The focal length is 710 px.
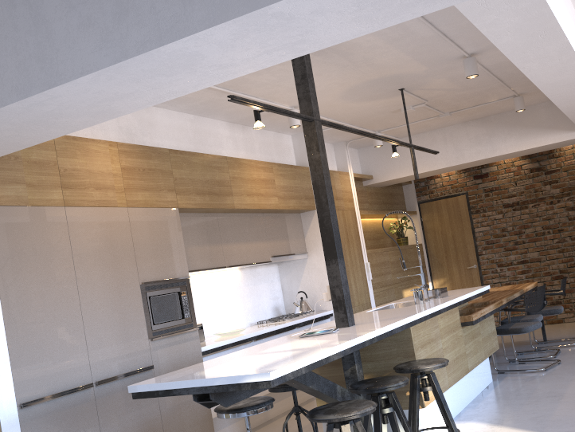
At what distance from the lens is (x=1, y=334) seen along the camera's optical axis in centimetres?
397

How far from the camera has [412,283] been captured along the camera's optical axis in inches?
402

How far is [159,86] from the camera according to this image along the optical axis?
10.7 ft

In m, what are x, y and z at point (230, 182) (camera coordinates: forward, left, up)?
(6.40, 0.51, 0.30)

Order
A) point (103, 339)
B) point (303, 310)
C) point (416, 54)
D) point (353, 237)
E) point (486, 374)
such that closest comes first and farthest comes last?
point (103, 339), point (416, 54), point (486, 374), point (303, 310), point (353, 237)

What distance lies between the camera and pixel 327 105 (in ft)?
22.5

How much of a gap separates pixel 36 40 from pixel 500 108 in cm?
648

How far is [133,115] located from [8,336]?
2.22m

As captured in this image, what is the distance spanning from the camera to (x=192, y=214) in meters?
6.14

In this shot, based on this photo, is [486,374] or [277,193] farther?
[277,193]

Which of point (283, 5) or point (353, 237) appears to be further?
point (353, 237)

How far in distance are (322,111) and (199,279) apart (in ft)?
6.73

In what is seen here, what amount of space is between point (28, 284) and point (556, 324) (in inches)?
319

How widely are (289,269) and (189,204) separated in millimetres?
2466

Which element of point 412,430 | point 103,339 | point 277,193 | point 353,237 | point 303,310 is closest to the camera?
point 412,430

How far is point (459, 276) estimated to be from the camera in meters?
10.8

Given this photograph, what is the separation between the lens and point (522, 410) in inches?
209

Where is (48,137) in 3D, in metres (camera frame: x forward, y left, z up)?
(3.82, 1.28, 0.42)

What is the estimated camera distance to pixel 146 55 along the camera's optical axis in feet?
9.25

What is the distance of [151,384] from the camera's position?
3345mm

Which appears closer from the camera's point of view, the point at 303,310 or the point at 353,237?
the point at 303,310

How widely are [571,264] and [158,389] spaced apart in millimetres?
8160

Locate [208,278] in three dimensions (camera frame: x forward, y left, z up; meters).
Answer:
(6.84, 0.77, -0.61)
